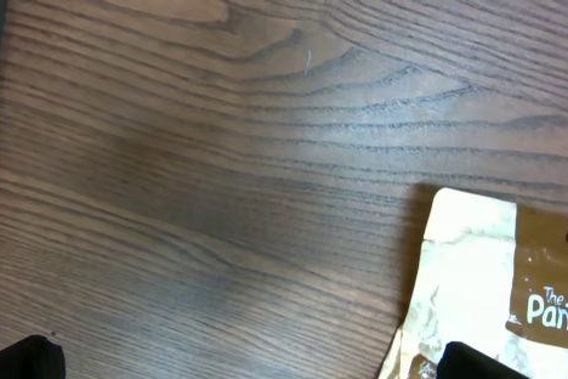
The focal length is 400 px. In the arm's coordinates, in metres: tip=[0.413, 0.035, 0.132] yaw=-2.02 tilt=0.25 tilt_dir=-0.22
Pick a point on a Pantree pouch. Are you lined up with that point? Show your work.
Pantree pouch: pixel (521, 292)
Where the gripper would land: (259, 226)
Offset right in the image ≈ 0.131 m
Offset up in the image ≈ -0.021 m
Image right, in the arm's axes = (cos(yaw), sin(yaw)) = (cos(-2.02), sin(-2.02)) = (-0.434, -0.901)
Image up, in the arm's axes = (-sin(yaw), cos(yaw)) = (0.901, -0.434)
Move = offset right × image right + offset up × image up = 0.131 × (-0.434, -0.901) + (-0.021) × (0.901, -0.434) = (-0.076, -0.109) m
Target = tip + move = (0.413, 0.035) + (-0.076, -0.109) = (0.337, -0.074) m
Length of the move = √((-0.076)² + (-0.109)²) = 0.133 m
Lined up (within 0.02 m)? 0.133 ≥ 0.02, so no
